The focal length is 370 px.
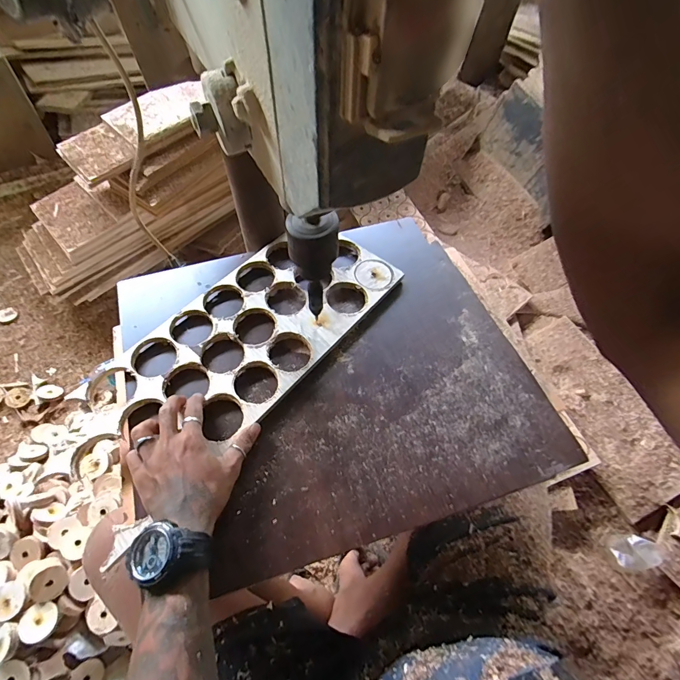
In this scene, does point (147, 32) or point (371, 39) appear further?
point (147, 32)

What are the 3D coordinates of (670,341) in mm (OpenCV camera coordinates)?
(175, 2, 213)

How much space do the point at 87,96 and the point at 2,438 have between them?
1292 millimetres

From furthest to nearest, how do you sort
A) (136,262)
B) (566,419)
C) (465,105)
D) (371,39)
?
(465,105), (136,262), (566,419), (371,39)

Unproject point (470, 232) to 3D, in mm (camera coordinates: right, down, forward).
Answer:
(424, -348, 1282)

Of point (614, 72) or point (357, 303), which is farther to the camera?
point (357, 303)

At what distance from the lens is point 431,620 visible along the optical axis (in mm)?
424

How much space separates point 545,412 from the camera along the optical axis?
1.537 ft

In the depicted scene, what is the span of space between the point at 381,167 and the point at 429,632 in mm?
470

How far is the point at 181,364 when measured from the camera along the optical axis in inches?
17.74

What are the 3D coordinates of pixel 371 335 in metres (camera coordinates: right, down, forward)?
(0.041, -0.004, 0.510)

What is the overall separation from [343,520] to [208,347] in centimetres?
27.2

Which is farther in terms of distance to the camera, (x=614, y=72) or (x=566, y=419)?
(x=566, y=419)

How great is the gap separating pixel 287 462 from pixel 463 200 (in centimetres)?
122.0

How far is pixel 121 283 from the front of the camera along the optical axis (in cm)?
53.8

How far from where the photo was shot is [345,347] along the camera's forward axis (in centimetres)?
49.5

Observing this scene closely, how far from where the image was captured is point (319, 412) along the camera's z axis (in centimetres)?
44.2

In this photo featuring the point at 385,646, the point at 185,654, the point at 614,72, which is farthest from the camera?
the point at 385,646

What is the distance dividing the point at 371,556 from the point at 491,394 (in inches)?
18.45

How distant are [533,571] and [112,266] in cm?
115.1

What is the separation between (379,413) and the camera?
1.474 feet

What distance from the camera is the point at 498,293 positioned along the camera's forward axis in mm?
1052

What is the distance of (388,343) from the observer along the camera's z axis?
1.661 feet
